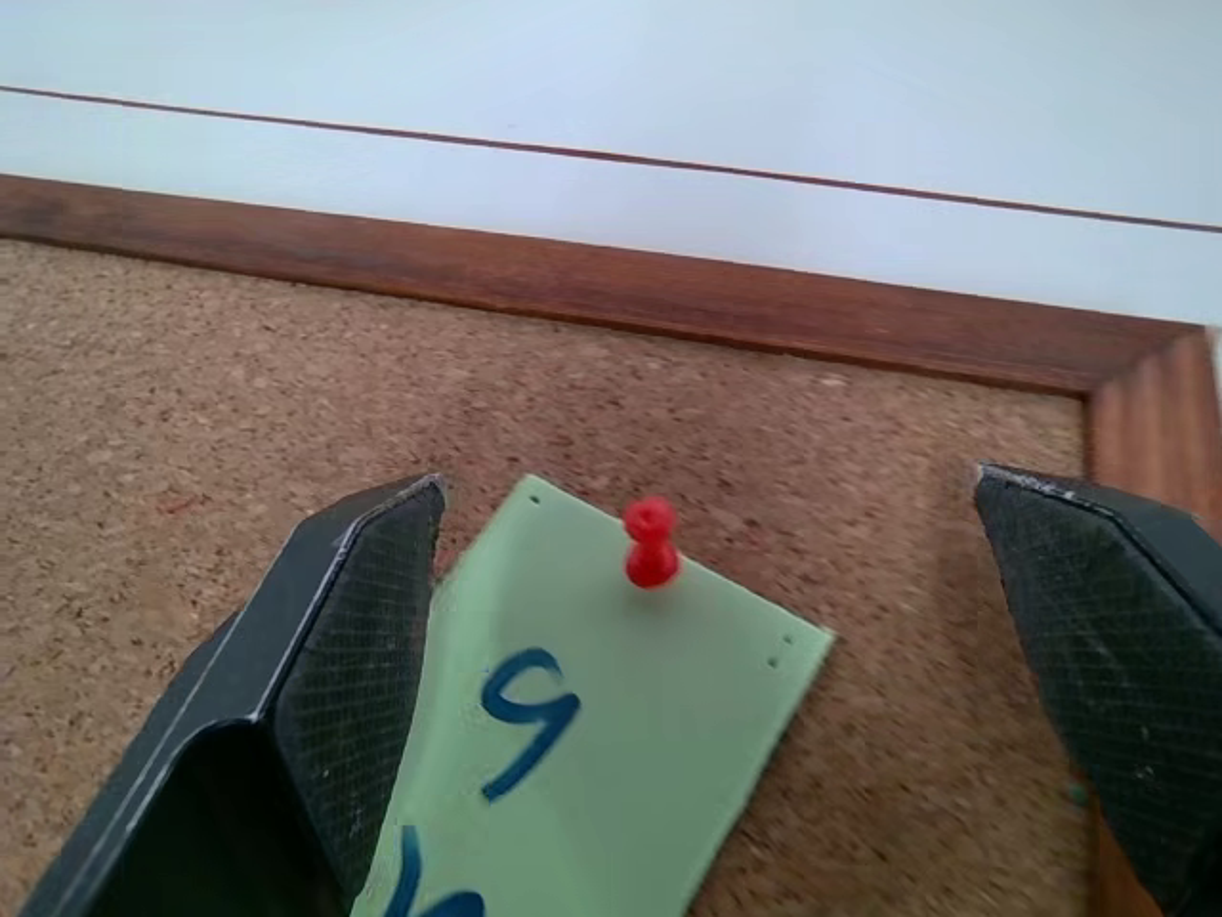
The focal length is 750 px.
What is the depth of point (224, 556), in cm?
12.1
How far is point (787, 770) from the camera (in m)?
0.096
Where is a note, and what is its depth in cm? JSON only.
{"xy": [611, 736], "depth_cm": 10.0}
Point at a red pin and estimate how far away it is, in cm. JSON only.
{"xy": [650, 539], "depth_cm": 10.7}
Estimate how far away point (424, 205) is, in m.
0.181
